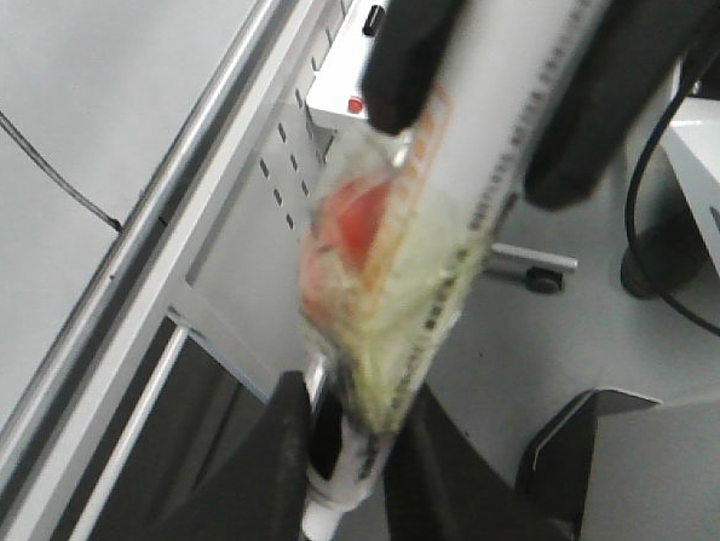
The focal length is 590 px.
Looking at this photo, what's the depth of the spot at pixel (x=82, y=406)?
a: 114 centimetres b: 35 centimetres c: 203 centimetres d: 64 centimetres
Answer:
b: 35 centimetres
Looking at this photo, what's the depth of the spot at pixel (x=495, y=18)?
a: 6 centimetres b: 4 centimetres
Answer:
a: 6 centimetres
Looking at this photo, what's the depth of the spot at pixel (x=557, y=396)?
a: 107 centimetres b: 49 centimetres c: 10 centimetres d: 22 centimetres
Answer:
a: 107 centimetres
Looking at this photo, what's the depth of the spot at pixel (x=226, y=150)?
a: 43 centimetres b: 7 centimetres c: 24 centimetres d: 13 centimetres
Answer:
a: 43 centimetres
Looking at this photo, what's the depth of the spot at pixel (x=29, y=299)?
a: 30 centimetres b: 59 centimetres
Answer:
a: 30 centimetres
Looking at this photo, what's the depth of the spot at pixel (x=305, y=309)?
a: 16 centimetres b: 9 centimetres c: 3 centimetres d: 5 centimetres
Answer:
b: 9 centimetres
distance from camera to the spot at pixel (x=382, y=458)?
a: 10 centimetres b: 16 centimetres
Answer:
a: 10 centimetres
